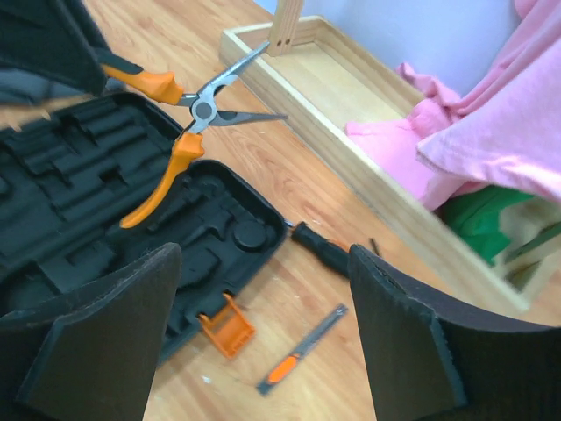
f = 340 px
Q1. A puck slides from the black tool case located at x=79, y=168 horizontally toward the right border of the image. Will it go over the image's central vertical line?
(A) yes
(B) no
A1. A

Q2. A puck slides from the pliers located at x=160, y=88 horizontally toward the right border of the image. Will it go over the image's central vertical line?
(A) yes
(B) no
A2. A

